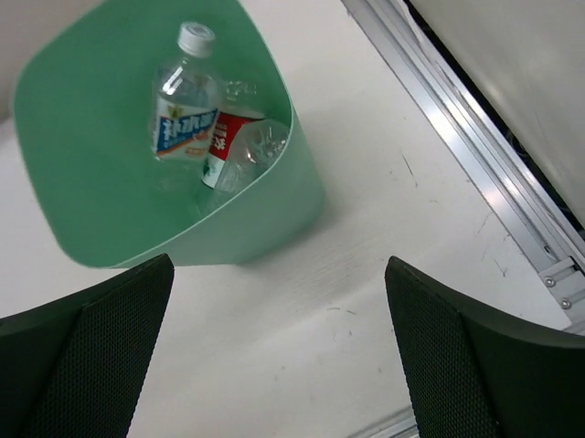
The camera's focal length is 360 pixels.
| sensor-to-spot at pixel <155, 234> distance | 39.1 cm |
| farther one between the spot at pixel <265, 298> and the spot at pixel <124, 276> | The spot at pixel <265, 298> |
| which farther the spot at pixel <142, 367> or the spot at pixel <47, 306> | The spot at pixel <142, 367> |
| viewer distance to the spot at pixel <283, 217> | 35.7 cm |
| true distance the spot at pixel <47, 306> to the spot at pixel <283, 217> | 27.2 cm |
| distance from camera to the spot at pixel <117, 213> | 34.6 cm |
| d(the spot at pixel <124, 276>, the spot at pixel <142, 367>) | 3.3 cm |
